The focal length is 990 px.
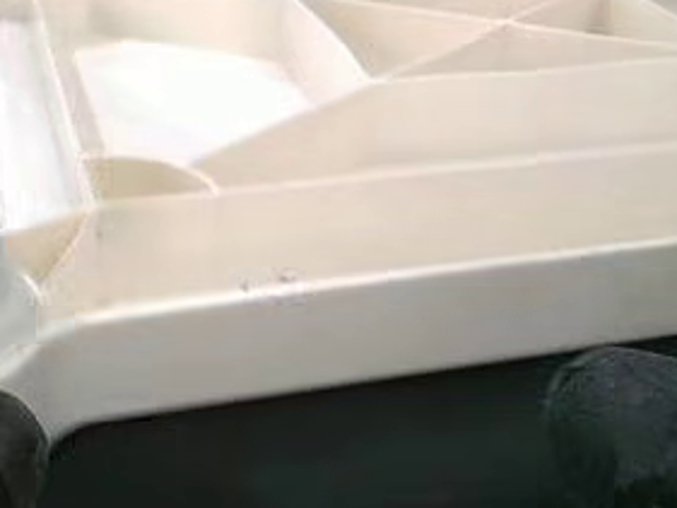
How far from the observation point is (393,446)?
23.0 centimetres

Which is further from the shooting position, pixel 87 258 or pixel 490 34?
pixel 490 34

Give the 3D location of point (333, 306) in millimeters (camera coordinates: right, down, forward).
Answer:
(-1, 12, 224)

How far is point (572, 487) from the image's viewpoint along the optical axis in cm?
9.7

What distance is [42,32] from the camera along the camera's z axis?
0.378 metres

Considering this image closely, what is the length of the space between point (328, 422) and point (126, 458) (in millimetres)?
49

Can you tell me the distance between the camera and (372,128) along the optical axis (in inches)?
12.62

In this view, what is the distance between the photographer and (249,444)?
223mm

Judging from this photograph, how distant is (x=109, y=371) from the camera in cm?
21.2

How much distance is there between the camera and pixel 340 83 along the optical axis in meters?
0.364

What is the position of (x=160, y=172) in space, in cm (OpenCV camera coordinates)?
(-5.0, -2.3, 27.4)

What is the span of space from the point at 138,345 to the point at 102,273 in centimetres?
4.2

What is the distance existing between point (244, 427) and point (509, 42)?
22.0 cm

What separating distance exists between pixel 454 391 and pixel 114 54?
0.754 feet

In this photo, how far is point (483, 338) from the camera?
24.3cm

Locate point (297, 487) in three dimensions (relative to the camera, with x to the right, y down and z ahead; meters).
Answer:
(-0.009, 0.052, 0.218)

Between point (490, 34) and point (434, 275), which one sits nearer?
point (434, 275)

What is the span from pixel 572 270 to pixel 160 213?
102 millimetres

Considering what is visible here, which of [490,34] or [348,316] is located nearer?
[348,316]

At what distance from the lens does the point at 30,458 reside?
9.3 cm

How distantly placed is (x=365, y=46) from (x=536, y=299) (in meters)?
0.196
